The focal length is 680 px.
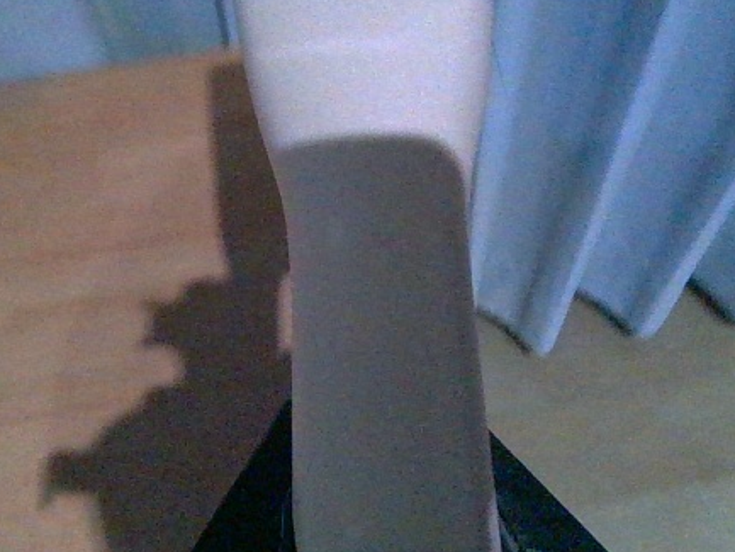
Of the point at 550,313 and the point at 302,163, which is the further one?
the point at 550,313

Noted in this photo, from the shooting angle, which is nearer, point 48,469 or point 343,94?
point 343,94

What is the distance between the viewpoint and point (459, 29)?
9.0 centimetres

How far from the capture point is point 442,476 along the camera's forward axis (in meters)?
0.07

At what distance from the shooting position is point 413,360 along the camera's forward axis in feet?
0.25

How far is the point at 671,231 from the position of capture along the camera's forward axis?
80.8 cm

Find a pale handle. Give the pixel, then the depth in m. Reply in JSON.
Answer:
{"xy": [357, 9], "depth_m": 0.087}

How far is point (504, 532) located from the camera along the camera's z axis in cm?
7.3

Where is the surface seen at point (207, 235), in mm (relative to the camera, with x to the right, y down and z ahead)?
(-90, -23, 375)

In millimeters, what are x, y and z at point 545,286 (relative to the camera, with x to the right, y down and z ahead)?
(217, 12, 848)

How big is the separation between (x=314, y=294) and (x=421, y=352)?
1.4 centimetres

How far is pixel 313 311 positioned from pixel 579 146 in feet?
2.10

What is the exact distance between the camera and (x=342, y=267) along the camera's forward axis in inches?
3.12

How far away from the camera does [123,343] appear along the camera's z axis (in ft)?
1.10

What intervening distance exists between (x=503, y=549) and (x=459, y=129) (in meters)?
0.05

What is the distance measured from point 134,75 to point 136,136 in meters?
0.06

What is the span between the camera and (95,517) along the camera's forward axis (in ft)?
0.94

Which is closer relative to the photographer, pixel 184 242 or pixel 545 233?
pixel 184 242
